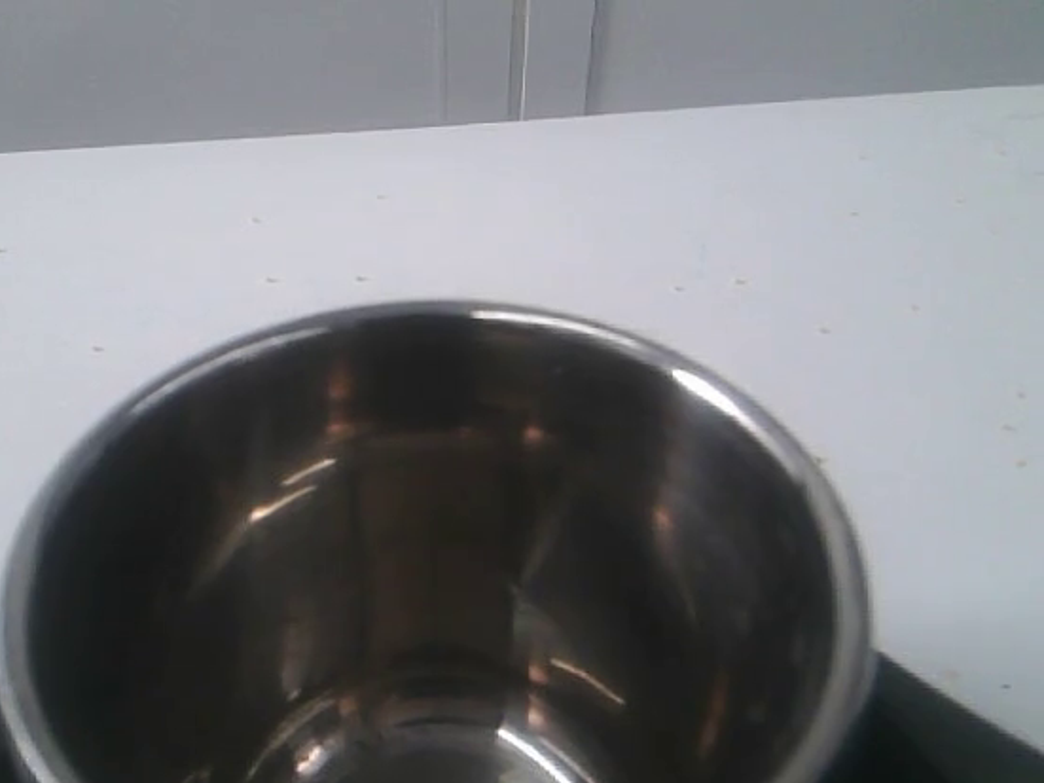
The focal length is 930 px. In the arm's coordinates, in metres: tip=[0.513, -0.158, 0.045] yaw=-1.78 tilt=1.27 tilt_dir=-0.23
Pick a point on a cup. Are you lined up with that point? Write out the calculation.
Cup: pixel (438, 626)
Where the gripper would land if it went straight down: (438, 762)
Gap right in the picture ~ -0.001 m
Gap up in the picture ~ 0.009 m
Picture right, in the arm's axes = (cos(yaw), sin(yaw)) = (cos(-1.78), sin(-1.78)) = (-0.208, -0.978)
Picture up, in the arm's axes = (-sin(yaw), cos(yaw)) = (0.978, -0.208)
Move = gap right * picture right + gap up * picture up = -0.001 * (-0.208, -0.978) + 0.009 * (0.978, -0.208) = (0.009, -0.001) m
Target = tip + move = (0.513, -0.158) + (0.009, -0.001) = (0.522, -0.159) m
Distance to move = sqrt(0.009**2 + (-0.001)**2) = 0.009 m
Lined up (within 0.02 m)? 0.009 < 0.02, so yes
